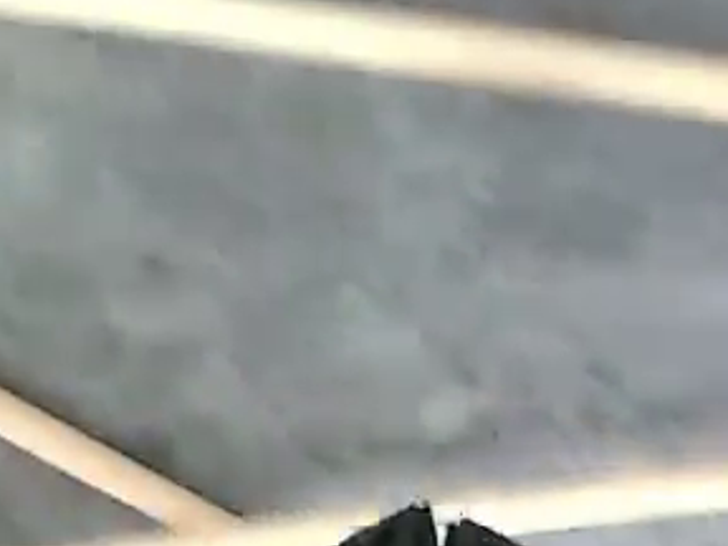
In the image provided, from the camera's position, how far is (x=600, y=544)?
0.156 metres

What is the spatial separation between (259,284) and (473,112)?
0.121 feet

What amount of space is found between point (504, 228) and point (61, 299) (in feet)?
0.197

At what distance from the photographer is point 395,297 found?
147mm

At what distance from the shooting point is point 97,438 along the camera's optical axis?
16.6 centimetres

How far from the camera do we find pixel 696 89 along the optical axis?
0.406 feet

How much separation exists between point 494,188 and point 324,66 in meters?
0.024

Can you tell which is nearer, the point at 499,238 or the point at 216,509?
the point at 499,238

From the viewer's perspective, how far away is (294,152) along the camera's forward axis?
5.59 inches

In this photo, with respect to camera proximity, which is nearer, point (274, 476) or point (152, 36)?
point (152, 36)

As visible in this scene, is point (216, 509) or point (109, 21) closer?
point (109, 21)

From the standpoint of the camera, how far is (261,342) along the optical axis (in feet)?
0.505

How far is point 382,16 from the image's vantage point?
0.131m

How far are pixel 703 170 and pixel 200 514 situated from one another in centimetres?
8.4

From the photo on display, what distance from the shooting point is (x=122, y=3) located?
0.136 metres

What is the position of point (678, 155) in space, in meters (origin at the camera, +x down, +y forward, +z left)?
(-0.014, 0.131, -0.037)

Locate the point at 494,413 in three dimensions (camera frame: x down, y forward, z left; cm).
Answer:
(1.9, 15.1, -1.7)

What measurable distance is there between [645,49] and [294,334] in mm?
58

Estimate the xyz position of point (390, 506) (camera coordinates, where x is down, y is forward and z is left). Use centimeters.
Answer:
(3.3, 16.0, -0.4)

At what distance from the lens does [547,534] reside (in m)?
0.157
